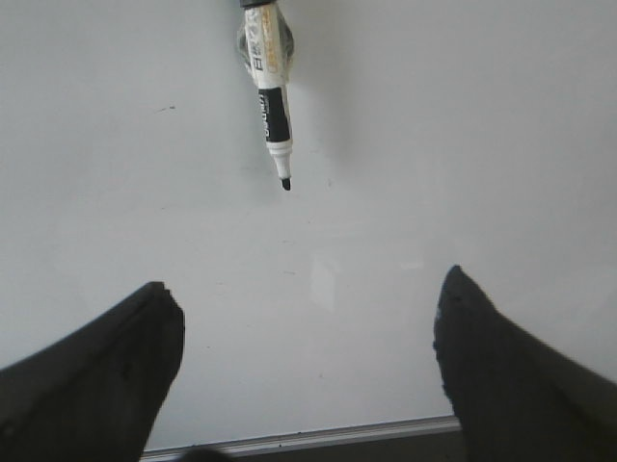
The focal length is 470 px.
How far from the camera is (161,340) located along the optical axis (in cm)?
10.5

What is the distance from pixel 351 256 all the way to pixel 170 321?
0.22 m

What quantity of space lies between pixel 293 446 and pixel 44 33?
0.35 meters

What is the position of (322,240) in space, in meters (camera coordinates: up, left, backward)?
(-0.021, -0.009, -0.318)

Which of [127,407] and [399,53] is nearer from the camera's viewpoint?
[127,407]

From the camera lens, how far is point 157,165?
0.28 meters

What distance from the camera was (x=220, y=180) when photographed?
29.3 centimetres

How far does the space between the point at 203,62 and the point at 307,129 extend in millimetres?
70

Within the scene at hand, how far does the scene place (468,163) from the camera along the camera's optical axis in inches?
11.92

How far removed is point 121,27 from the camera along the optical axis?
253 millimetres

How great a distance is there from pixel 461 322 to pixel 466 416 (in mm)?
18

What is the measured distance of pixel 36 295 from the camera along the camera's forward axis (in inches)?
12.40

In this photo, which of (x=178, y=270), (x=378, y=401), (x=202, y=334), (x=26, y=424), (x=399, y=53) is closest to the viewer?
(x=26, y=424)

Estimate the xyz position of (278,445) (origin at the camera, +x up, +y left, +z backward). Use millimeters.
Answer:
(-195, 26, -393)

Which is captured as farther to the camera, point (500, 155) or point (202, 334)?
point (202, 334)

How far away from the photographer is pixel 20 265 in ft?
1.00

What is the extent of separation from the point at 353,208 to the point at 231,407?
192 millimetres

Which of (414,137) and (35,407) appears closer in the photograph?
(35,407)

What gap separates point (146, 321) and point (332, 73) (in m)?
0.21

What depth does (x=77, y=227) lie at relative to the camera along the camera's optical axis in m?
0.30

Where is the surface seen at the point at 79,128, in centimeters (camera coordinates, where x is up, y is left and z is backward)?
(4.6, 13.1, -27.2)

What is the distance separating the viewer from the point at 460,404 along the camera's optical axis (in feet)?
0.33

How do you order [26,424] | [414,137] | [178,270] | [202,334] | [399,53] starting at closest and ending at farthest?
1. [26,424]
2. [399,53]
3. [414,137]
4. [178,270]
5. [202,334]
